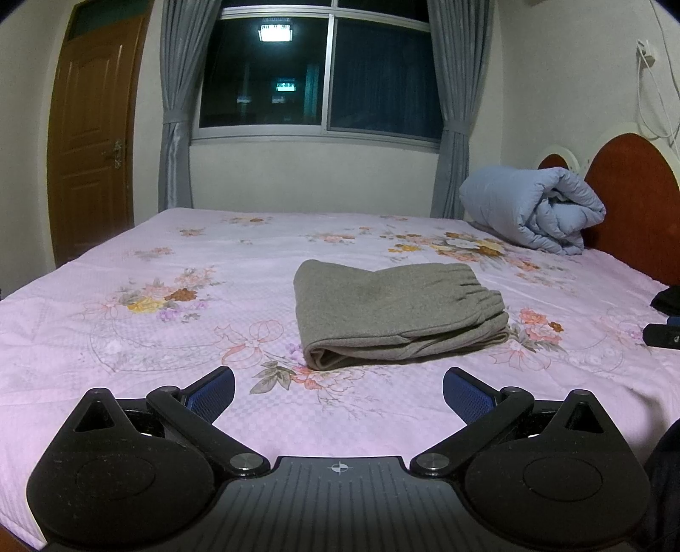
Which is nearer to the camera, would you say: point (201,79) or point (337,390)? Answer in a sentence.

Between point (201,79) and point (337,390), the one more in the foreground is point (337,390).

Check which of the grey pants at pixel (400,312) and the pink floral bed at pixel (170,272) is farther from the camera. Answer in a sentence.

Seen from the camera, of the grey pants at pixel (400,312) and the pink floral bed at pixel (170,272) the further one is the pink floral bed.

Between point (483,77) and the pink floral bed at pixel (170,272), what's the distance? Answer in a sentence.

Point (483,77) and the pink floral bed at pixel (170,272) are 226.9 cm apart.

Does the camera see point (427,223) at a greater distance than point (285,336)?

yes

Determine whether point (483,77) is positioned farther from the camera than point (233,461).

yes

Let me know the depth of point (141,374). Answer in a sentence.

Point (141,374) is at a depth of 30.0 cm.

